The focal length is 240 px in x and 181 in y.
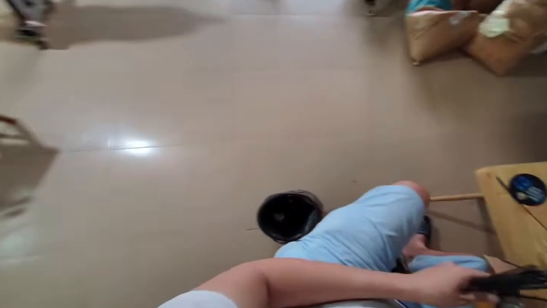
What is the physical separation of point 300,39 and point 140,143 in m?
1.174

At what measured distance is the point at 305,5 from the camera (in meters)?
1.464

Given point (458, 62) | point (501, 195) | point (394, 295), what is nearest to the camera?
point (394, 295)

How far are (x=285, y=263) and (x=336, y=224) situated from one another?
0.582ft

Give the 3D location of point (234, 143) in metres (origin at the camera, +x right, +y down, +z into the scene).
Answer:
(-0.195, -0.073, 1.386)

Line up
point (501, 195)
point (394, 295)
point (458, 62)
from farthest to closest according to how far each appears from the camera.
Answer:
point (458, 62)
point (501, 195)
point (394, 295)

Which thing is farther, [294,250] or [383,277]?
[294,250]

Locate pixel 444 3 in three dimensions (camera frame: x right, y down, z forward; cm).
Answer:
(110.7, -130.8, 141.4)

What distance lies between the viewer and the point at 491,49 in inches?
50.53

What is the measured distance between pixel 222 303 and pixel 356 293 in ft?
0.616

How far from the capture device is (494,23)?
1.185 m

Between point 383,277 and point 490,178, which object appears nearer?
point 383,277

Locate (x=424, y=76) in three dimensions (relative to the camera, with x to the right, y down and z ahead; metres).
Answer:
(1.069, -0.746, 1.540)

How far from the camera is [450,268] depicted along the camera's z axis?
0.981 ft

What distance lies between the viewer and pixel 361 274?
32.7cm

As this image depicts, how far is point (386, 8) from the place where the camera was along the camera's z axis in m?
1.672

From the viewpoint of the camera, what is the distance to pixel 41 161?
1.566 meters

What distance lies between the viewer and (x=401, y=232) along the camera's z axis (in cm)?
44.3

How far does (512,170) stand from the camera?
42.7cm

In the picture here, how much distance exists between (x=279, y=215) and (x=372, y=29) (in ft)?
5.744

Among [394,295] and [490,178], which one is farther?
[490,178]

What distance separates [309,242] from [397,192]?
0.247 metres

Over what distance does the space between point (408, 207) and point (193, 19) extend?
1.638 metres
